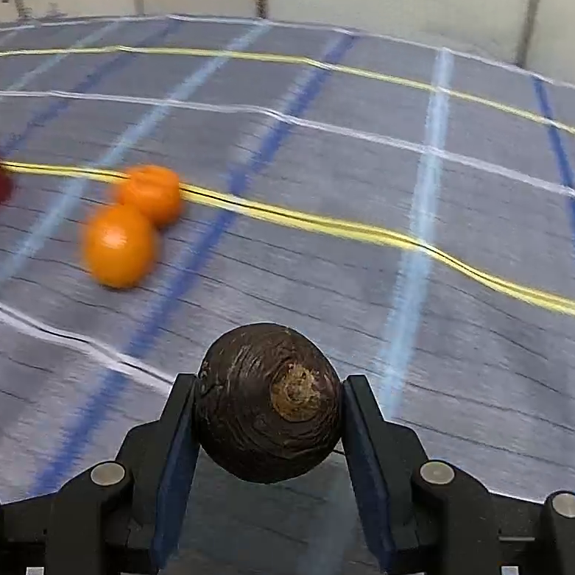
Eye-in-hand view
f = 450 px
In this photo, of the dark brown round fruit near (266, 394) and the orange fruit near (119, 245), the more distant one is the orange fruit.
From the image, the width of the orange fruit near (119, 245) is estimated at 3.5 cm.
The dark brown round fruit near (266, 394) measures 3.4 cm across.
